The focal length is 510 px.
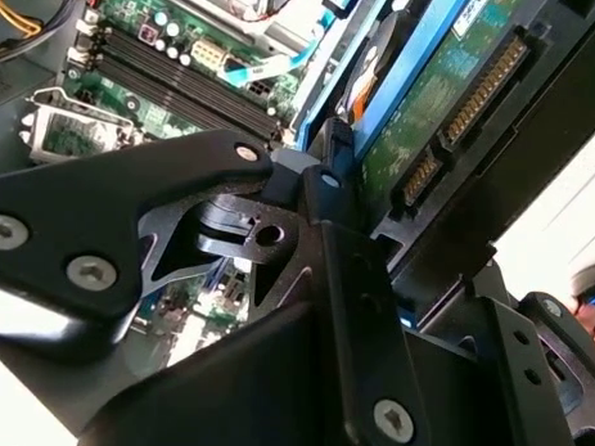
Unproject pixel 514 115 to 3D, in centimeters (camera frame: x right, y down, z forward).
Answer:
(4.0, -2.0, 9.0)

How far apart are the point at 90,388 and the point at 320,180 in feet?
0.225

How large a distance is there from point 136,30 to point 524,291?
0.375 meters

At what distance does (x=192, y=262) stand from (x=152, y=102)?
287 millimetres

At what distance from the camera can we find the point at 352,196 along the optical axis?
12.5cm

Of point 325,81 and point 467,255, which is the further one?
point 325,81

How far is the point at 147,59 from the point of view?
0.349m

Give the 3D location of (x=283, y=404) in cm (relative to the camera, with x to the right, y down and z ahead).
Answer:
(-0.2, 2.4, 6.8)

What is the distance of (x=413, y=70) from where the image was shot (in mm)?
128

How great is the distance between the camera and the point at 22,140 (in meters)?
0.384

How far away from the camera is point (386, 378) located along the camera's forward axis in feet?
0.232

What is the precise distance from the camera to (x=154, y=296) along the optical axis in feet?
1.507

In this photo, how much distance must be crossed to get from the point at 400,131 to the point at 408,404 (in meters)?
0.075

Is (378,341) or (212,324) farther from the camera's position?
(212,324)

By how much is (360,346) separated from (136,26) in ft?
1.075

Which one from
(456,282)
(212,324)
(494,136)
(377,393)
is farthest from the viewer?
(212,324)

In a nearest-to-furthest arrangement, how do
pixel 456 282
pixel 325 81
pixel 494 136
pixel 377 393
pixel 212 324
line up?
1. pixel 377 393
2. pixel 494 136
3. pixel 456 282
4. pixel 325 81
5. pixel 212 324

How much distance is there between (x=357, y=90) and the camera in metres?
0.174

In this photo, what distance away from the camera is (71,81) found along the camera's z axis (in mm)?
369

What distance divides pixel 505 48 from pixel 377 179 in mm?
45

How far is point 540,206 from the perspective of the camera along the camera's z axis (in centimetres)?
39.3

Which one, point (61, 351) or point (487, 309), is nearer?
point (61, 351)

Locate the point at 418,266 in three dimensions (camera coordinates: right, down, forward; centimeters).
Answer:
(2.7, 1.0, 11.3)
